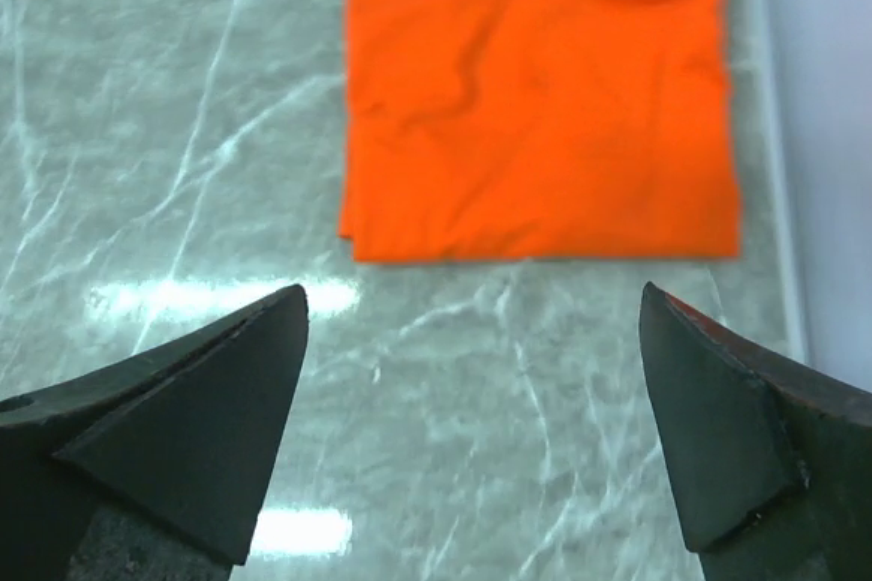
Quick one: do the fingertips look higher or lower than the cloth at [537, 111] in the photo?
lower

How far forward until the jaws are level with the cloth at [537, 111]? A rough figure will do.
roughly 0.21 metres

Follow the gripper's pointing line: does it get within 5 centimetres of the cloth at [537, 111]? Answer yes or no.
no

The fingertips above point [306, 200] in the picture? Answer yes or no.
no

